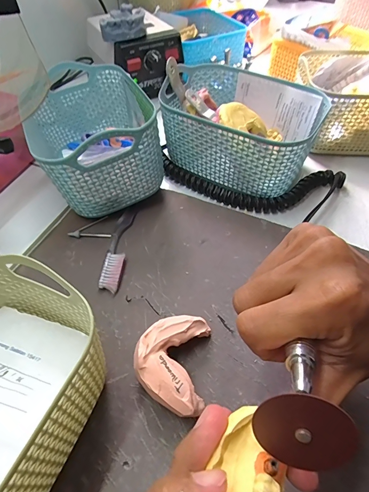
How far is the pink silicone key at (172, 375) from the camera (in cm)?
22.8
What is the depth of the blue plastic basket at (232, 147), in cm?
36.3
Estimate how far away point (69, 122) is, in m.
0.294
